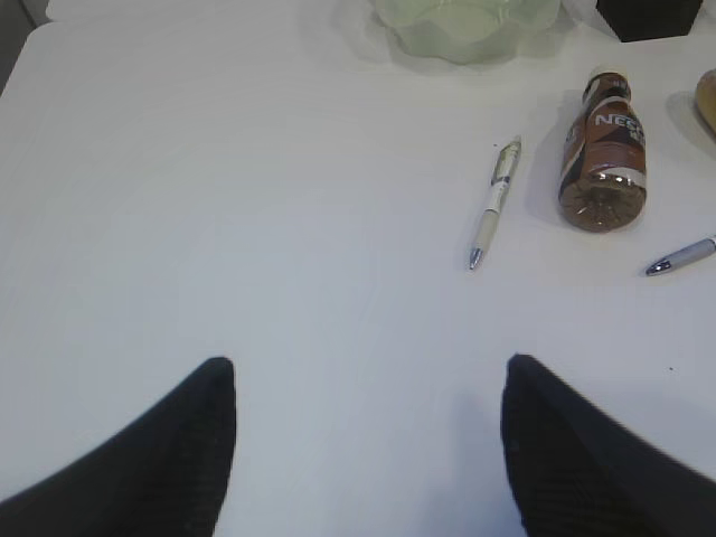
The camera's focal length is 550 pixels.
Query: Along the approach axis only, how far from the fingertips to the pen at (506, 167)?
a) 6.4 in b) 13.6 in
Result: b) 13.6 in
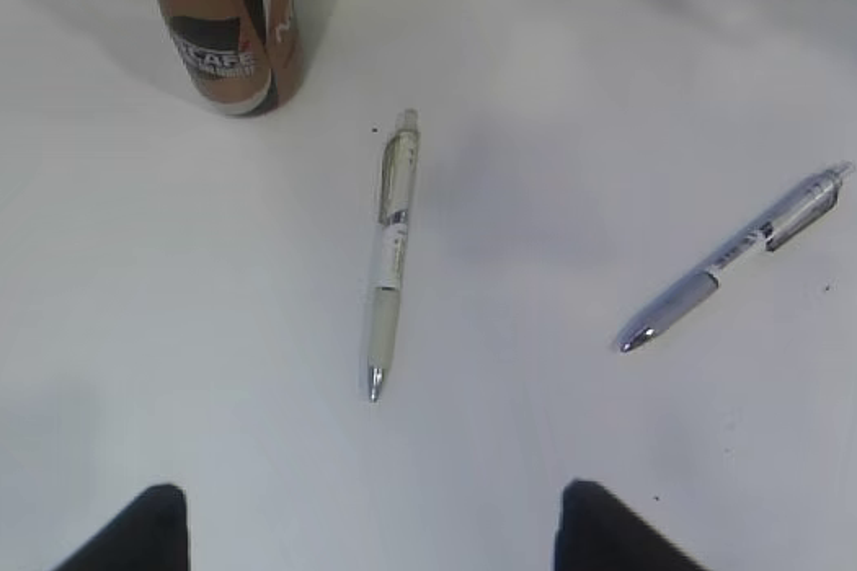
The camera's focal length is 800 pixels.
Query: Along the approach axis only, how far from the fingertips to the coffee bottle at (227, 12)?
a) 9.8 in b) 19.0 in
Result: a) 9.8 in
